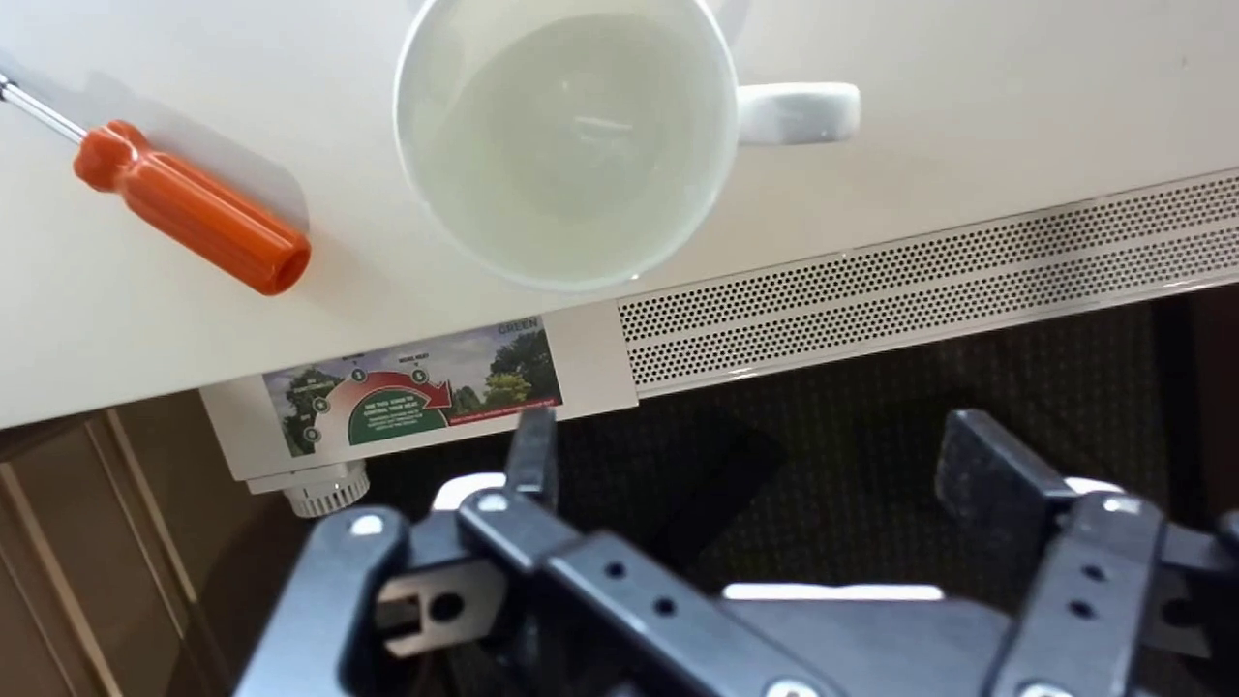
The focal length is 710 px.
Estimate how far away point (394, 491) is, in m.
1.190
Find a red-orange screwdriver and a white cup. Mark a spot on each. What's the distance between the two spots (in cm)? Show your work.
Red-orange screwdriver: at (198, 213), depth ≈ 27.1 cm
White cup: at (571, 145), depth ≈ 27.9 cm
Offset across the image ≈ 14.5 cm
Depth offset = 27.9 − 27.1 = 0.8 cm
Total distance = √(offset across the image² + depth offset²) = √(14.5² + 0.8²) = 14.5 cm
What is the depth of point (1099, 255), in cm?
46.4
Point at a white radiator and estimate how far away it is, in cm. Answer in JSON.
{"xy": [929, 290], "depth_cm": 47.5}
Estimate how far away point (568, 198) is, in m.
0.281
